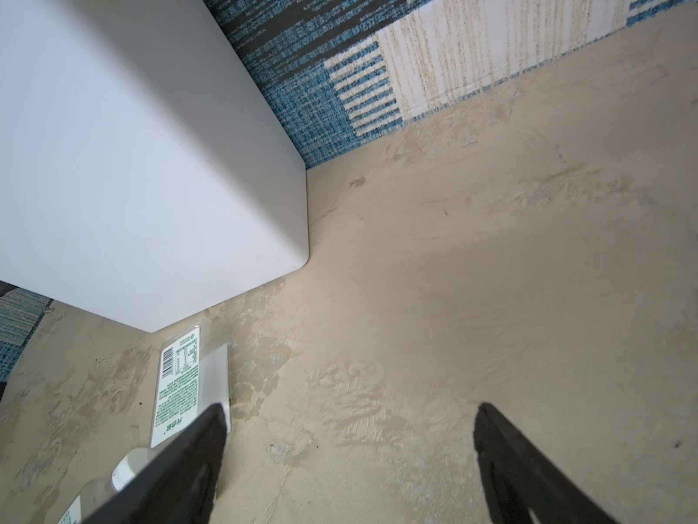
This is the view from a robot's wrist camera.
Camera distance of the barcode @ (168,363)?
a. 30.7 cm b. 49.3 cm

a.

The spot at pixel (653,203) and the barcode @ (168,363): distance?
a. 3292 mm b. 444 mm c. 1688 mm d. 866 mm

b.

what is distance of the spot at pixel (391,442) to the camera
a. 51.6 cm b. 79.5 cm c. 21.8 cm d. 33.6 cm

c.

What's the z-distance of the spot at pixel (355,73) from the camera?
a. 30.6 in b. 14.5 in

b.

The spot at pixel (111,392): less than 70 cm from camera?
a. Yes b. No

a.

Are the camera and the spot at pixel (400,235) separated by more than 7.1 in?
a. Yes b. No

a.

